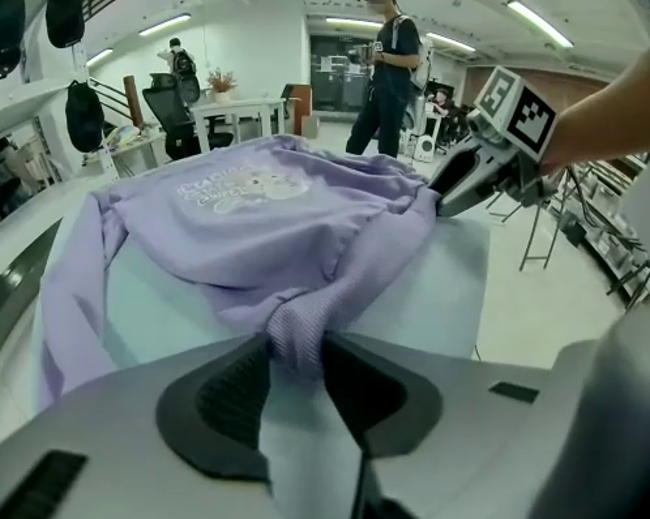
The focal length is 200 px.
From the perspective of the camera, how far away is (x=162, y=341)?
10.8cm

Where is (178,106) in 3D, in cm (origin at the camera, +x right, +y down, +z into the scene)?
(-129.1, -139.1, 115.4)

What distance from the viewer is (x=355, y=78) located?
3.969 m

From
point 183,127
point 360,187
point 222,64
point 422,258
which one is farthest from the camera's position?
point 222,64

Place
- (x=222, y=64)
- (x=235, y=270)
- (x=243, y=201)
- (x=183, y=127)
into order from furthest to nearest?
(x=222, y=64) → (x=183, y=127) → (x=243, y=201) → (x=235, y=270)

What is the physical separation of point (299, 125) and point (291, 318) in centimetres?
397.5

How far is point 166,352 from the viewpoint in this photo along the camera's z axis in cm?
10.4

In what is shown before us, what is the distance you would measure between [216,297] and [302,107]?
3.982m

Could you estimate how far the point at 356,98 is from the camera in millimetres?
4336

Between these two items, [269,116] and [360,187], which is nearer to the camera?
[360,187]

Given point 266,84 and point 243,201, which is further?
point 266,84

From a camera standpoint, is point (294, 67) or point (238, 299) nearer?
point (238, 299)

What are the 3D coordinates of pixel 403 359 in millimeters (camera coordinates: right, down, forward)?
(31, 38, 71)

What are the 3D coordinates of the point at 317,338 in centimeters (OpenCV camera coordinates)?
(-0.3, 4.2, 10.2)

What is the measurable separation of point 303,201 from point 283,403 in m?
0.222

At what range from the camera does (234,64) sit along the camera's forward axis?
2357 mm

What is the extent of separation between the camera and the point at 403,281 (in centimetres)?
17.0

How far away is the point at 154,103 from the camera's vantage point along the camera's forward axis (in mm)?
908

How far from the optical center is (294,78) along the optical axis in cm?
274.5

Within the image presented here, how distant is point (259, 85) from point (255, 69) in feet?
1.037

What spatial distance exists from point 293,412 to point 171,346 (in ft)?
0.303

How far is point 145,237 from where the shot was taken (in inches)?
6.47

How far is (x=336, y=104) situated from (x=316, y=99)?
1.845 feet
